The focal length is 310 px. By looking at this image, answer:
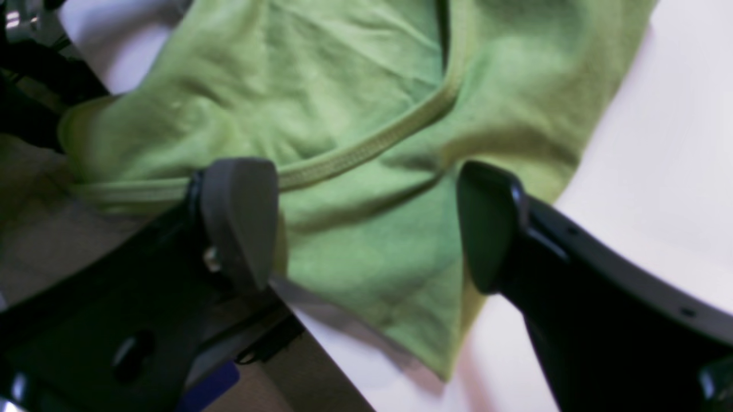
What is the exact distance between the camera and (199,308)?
0.236 feet

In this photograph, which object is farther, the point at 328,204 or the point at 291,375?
the point at 291,375

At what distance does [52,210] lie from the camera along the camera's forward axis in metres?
0.943

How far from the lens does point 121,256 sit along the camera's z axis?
2.36 inches

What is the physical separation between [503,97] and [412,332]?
0.352 ft

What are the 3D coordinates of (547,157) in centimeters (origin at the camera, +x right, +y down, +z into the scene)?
(7.4, -2.0, 12.8)

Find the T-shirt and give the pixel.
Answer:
(354,143)

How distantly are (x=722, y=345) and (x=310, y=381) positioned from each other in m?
0.911

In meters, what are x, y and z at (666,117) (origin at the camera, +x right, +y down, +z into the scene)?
(0.135, -0.040, 0.140)

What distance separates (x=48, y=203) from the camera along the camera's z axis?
3.106 ft

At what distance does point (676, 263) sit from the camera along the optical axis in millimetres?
136

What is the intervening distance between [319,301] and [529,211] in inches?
4.24

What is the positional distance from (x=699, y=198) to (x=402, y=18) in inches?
6.20

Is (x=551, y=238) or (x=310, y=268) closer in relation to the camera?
(x=551, y=238)

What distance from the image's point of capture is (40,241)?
36.81 inches

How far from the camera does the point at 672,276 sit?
0.136 meters

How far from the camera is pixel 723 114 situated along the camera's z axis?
13.8cm

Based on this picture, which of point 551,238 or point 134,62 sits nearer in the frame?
point 551,238
